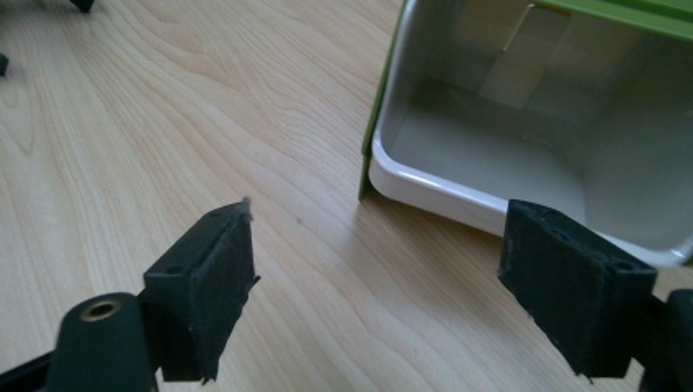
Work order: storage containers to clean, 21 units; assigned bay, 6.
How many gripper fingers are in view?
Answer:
Two
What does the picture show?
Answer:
A black two-fingered gripper is over a light wood-grain surface, near an open, empty grey container with green edges.
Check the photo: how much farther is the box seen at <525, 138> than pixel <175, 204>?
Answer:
0.052 metres.
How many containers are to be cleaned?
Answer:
The work order lists 21 units to clean.
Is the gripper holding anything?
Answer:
No, it's empty.
